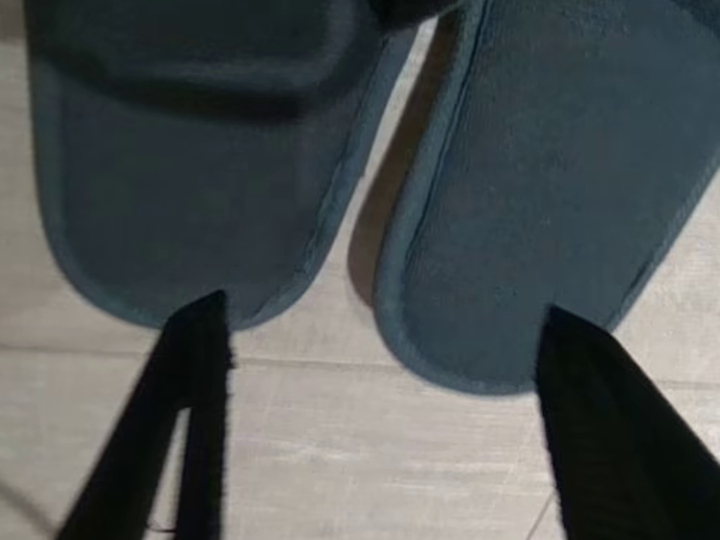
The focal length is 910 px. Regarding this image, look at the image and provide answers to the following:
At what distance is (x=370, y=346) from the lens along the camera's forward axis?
0.296 m

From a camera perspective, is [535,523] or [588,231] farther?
[535,523]

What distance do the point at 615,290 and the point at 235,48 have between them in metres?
0.133

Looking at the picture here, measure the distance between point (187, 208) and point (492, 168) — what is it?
79mm

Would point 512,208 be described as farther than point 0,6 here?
Yes

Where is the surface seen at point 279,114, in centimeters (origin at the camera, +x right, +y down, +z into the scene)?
(-2.0, -3.7, 22.1)

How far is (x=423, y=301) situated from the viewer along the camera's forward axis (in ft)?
0.850

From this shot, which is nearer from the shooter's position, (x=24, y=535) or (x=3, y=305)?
(x=3, y=305)

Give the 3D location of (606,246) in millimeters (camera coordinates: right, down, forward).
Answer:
(69, -6, 260)

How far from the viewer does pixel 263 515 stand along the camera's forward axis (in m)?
0.341

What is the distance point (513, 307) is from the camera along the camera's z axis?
266 millimetres

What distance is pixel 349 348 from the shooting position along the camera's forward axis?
29.5 centimetres

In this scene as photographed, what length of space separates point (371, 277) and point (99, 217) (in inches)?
3.33

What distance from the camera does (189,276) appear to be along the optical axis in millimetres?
250

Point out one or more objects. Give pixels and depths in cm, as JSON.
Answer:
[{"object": "slippers", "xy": [568, 165], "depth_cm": 24.1}]

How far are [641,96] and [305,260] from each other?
96 millimetres

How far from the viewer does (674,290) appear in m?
0.302

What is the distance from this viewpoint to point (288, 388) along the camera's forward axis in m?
0.300
